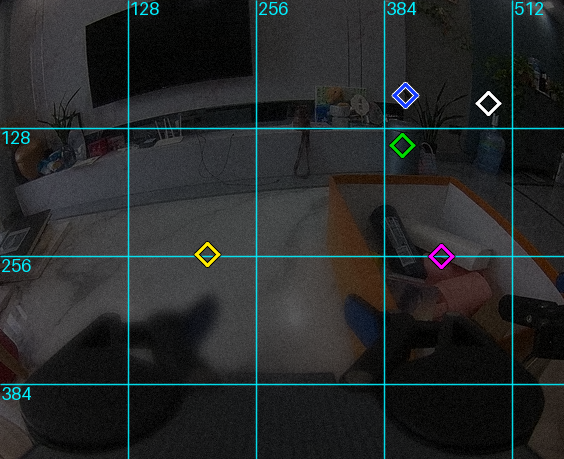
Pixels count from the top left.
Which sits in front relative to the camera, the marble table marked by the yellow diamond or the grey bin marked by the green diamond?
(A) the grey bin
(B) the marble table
B

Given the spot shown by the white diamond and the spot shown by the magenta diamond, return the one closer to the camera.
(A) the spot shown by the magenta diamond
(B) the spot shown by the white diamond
A

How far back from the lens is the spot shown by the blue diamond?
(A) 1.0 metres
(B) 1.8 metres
B

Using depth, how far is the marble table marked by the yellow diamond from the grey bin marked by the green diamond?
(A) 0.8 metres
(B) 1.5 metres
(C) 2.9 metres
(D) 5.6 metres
B

